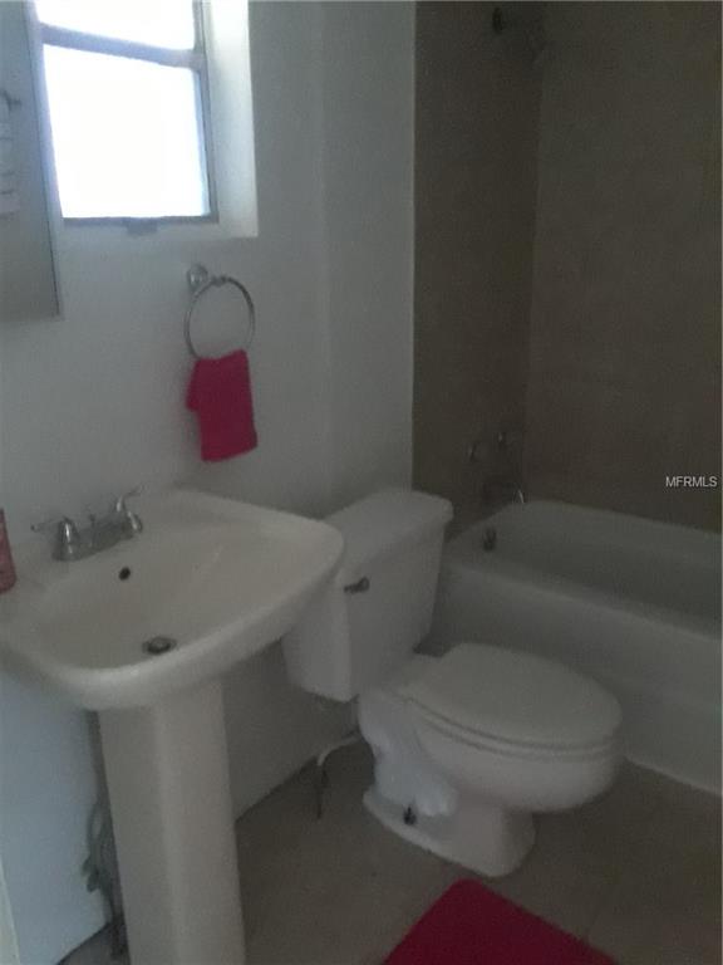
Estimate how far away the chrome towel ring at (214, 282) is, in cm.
159.5
